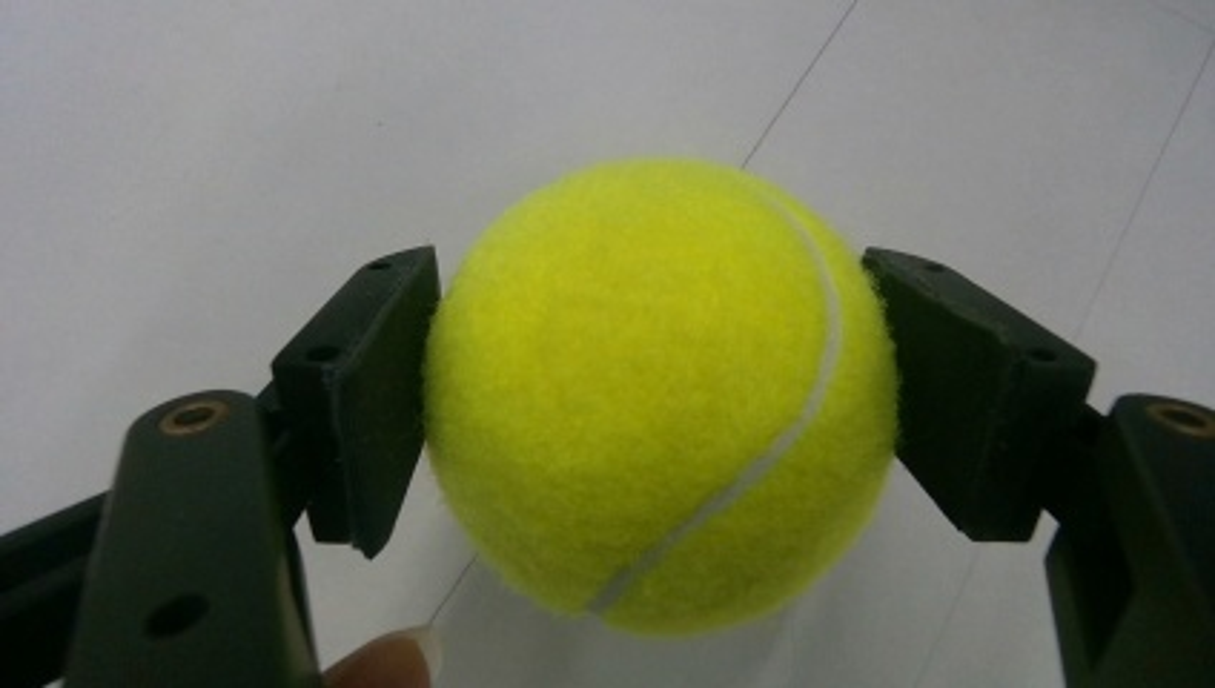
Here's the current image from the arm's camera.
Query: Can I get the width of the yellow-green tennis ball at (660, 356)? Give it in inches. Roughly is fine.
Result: 3 in or so.
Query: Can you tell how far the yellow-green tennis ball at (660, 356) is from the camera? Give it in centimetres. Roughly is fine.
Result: About 8 cm.
